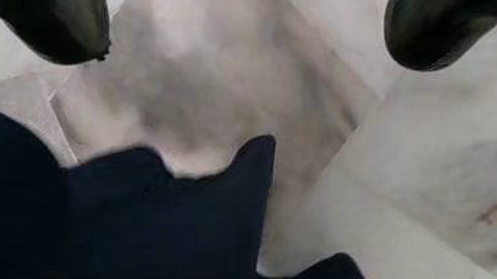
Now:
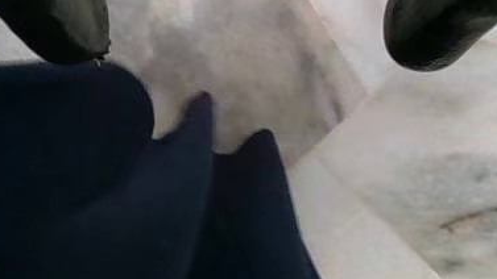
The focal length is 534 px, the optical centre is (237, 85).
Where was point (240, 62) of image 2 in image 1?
[243, 87]
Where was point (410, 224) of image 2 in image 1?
[446, 222]
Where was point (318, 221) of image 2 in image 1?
[351, 235]
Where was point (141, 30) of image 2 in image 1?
[139, 73]
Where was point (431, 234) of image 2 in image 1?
[470, 229]
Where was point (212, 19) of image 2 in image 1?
[208, 49]
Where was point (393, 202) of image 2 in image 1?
[424, 202]
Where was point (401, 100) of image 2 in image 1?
[414, 97]
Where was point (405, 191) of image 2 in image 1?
[435, 189]
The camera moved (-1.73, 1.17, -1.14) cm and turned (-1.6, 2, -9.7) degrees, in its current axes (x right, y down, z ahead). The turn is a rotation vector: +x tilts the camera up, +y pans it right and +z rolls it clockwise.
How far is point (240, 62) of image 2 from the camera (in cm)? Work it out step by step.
In image 1: (243, 87)
Lens distortion: small
Without the rotation = (243, 87) rotated by (1.6, -2, 9.7) degrees = (225, 72)
Shift in x = 225 - 240 = -15 px
Pixels from centre = 225 - 237 = -12 px
Depth = (focal length * move right - pixels from centre * move ahead) / shift = (534 * (-1.73) - (-12) * (-1.14)) / (-15) = (-923.82 - 13.68) / (-15) = -937.5 / (-15) = 62.5 cm
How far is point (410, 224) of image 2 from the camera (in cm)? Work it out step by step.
In image 1: (446, 222)
Lens distortion: small
Without the rotation = (446, 222) rotated by (1.6, -2, 9.7) degrees = (399, 236)
Shift in y = 236 - 224 = 12 px
Pixels from centre = 236 - 85 = 151 px
Depth = (focal length * move down - pixels from centre * move ahead) / shift = (534 * 1.17 - 151 * (-1.14)) / 12 = (624.78 - (-172.14)) / 12 = 796.92 / 12 = 66.4 cm
